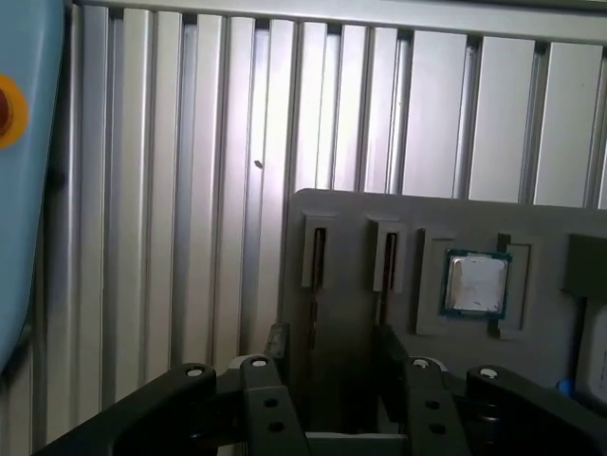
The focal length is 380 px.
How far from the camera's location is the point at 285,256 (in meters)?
0.211

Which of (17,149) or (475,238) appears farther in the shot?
(475,238)

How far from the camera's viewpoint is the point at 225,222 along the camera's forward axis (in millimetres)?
213

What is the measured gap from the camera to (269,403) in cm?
9.1

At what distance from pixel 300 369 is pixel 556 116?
0.676ft

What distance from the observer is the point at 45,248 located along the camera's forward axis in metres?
0.211

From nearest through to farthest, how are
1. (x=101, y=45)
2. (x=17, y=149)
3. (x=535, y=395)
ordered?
(x=535, y=395) < (x=17, y=149) < (x=101, y=45)

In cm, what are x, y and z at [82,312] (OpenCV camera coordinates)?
(-12.8, 4.6, 21.4)

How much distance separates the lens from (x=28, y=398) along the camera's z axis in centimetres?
21.7

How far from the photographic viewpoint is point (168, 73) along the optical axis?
20.5 centimetres

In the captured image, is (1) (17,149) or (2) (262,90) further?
(2) (262,90)

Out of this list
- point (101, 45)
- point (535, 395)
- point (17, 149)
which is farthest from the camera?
point (101, 45)

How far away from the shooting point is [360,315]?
0.690ft

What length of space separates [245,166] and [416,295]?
12.0 centimetres

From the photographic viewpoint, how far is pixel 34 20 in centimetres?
17.0

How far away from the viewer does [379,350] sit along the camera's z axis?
0.138 m

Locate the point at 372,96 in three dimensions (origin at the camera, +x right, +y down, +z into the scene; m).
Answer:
(0.038, -0.076, 0.209)

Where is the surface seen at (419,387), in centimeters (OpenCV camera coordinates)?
(3.0, 4.0, 9.7)

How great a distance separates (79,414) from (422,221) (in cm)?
22.8

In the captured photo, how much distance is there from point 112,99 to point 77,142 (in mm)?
31

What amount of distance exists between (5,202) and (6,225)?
0.011 meters

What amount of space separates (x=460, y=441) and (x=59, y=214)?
8.77 inches

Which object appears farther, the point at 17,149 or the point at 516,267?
the point at 516,267
